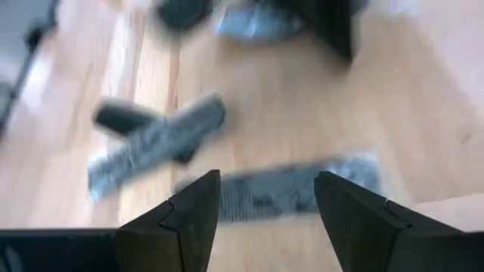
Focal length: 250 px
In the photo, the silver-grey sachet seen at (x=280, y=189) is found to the right of the gripper.
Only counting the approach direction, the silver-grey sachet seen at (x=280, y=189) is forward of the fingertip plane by 1.4in.
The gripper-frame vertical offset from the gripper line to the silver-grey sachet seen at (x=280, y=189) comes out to 1.1in down.
